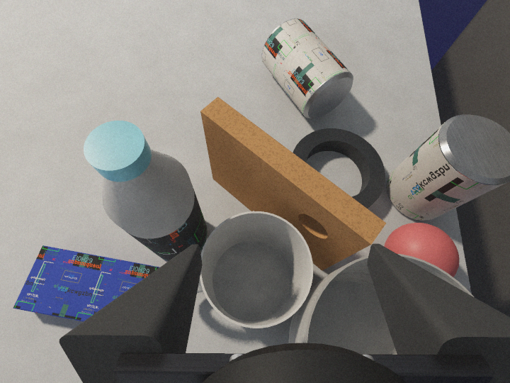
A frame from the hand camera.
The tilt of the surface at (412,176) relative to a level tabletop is 90 degrees.
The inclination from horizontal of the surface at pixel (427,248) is 20 degrees.
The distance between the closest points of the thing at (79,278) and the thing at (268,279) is 16 millimeters.
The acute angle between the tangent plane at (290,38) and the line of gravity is 67 degrees.
